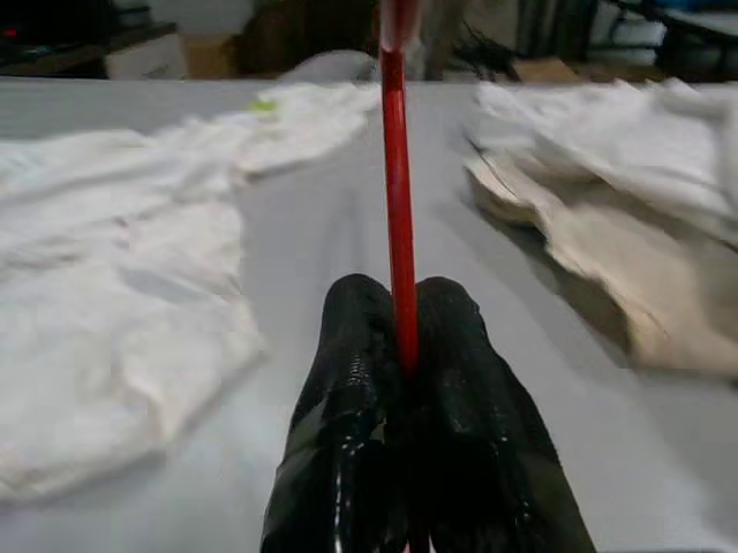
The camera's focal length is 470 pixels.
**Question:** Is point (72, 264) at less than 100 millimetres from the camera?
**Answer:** No

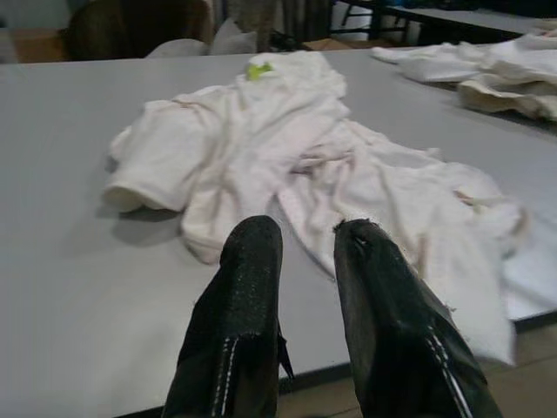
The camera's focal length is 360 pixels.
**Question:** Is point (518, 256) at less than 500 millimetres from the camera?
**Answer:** Yes

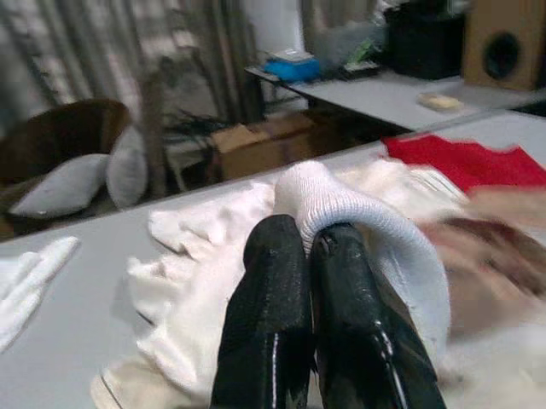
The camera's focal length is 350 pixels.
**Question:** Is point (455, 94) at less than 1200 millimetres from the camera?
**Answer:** Yes

